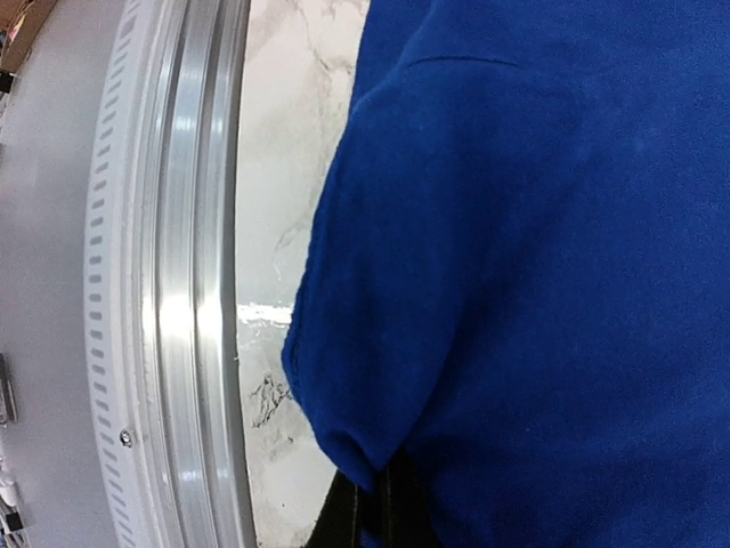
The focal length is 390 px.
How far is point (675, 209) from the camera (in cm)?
7.4
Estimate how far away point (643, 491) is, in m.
0.07
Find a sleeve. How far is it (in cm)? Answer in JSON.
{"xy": [381, 297], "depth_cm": 9.8}
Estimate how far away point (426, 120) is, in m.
0.10
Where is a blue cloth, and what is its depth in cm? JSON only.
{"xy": [513, 307], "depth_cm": 9.2}
